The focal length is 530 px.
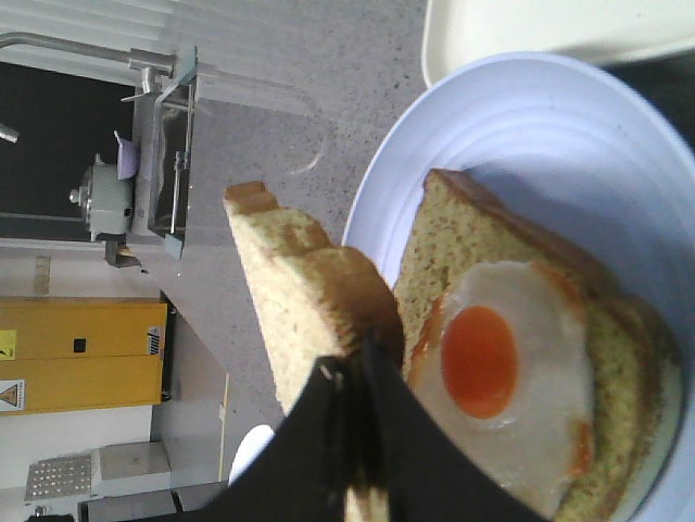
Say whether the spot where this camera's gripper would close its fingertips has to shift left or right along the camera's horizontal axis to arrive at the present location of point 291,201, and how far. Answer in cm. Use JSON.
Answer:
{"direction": "left", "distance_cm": 5.0}

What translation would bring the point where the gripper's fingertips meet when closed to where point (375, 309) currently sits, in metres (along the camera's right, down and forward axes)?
(0.004, -0.019, 0.000)

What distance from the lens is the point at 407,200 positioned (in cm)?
28.8

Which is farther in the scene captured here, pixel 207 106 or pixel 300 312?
pixel 207 106

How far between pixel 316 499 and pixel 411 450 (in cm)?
1.7

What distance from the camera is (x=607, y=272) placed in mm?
181

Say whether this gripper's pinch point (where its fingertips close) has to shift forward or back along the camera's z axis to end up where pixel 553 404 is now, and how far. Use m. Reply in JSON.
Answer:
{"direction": "forward", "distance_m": 0.055}

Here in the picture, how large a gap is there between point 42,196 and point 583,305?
1.951 meters

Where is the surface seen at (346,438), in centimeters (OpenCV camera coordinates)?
(0.1, 3.4, 9.6)

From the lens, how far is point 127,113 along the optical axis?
1.837 meters

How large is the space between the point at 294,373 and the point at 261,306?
0.025 metres

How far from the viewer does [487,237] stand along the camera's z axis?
0.211 meters

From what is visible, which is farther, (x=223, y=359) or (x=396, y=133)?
(x=223, y=359)

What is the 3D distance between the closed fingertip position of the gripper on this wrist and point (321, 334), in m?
0.015

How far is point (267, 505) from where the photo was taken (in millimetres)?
64

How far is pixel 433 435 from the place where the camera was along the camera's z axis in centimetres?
8.1

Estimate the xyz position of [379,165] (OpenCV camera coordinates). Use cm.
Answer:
(1.9, -4.4, 28.4)

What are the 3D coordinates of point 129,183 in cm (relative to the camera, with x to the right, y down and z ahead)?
(-71.7, -21.8, 180.0)

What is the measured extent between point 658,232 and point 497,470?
0.317ft

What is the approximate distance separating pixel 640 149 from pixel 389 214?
14.7cm

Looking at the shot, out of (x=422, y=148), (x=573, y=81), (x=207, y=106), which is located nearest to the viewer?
(x=573, y=81)

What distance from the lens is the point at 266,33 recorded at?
0.583 metres

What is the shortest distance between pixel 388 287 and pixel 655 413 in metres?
0.093

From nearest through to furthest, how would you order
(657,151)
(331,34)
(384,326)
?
1. (384,326)
2. (657,151)
3. (331,34)

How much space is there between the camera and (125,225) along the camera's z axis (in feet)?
6.059

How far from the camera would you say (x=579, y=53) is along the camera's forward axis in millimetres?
201

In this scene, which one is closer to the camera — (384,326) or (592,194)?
(384,326)
